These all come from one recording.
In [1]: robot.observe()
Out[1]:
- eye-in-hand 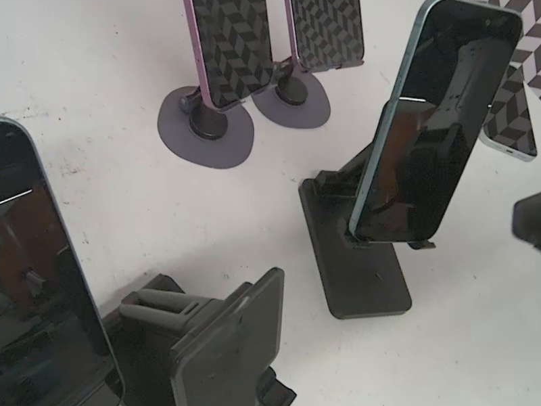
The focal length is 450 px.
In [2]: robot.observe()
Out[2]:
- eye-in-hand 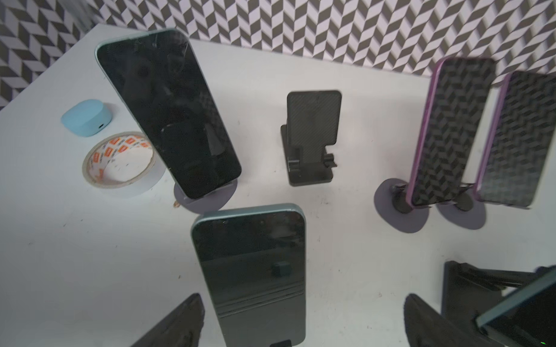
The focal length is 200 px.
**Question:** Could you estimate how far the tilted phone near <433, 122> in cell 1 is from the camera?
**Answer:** Seen from the camera, the tilted phone near <433, 122> in cell 1 lies at a depth of 0.290 m.

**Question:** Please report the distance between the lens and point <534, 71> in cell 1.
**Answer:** Along the camera's viewing axis, point <534, 71> in cell 1 is 0.673 m out.

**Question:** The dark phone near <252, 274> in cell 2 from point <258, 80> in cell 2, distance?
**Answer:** A string stretched from the dark phone near <252, 274> in cell 2 to point <258, 80> in cell 2 would measure 0.399 m.

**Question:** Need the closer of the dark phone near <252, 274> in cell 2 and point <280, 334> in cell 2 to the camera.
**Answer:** Comparing the dark phone near <252, 274> in cell 2 and point <280, 334> in cell 2, the smaller distance from the camera belongs to the dark phone near <252, 274> in cell 2.

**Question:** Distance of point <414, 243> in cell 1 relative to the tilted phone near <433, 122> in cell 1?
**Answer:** Between the tilted phone near <433, 122> in cell 1 and point <414, 243> in cell 1, the distance is 0.088 m.

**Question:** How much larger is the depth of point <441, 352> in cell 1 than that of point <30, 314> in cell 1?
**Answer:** Behind point <30, 314> in cell 1, at a greater camera distance, sits point <441, 352> in cell 1, by 0.179 m.

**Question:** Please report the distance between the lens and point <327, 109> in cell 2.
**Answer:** The distance between the camera and point <327, 109> in cell 2 comes out to 0.264 m.

